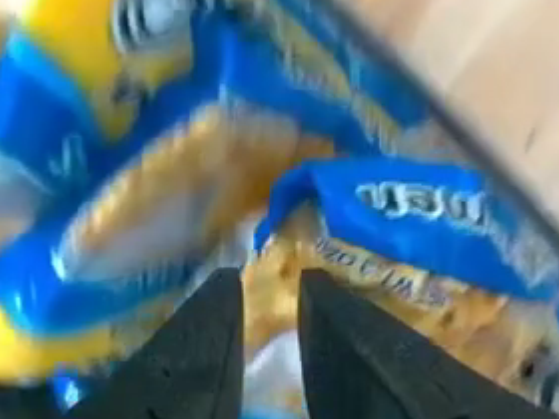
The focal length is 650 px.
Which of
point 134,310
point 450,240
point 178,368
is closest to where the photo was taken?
point 178,368

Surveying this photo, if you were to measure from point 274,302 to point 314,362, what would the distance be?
3.0 centimetres

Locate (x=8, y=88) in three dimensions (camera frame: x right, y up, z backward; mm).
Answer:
(-44, 20, -101)

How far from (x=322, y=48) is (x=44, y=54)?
0.160 feet

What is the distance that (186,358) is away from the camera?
72 mm

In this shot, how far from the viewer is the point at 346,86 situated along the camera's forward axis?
0.124 meters

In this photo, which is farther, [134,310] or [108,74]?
[134,310]

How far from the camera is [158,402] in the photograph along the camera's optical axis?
0.063 metres

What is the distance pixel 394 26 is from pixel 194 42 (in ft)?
0.356

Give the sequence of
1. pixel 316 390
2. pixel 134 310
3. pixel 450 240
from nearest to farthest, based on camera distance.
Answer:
pixel 316 390 < pixel 450 240 < pixel 134 310

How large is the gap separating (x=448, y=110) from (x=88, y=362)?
0.134 meters

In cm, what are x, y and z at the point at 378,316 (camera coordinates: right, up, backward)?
(1.3, -1.4, -8.7)

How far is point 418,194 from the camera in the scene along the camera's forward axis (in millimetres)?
120

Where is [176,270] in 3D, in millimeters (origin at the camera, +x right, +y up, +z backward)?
(-23, -13, -140)

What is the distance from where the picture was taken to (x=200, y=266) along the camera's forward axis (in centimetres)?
14.3

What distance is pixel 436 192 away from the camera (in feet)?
0.400

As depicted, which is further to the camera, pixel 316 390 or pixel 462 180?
pixel 462 180

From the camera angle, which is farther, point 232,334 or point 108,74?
point 108,74

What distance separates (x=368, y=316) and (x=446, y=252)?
39 mm

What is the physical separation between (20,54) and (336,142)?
0.202ft

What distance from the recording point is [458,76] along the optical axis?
0.685 ft

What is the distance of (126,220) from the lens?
0.123 meters

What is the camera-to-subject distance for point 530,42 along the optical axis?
0.666ft
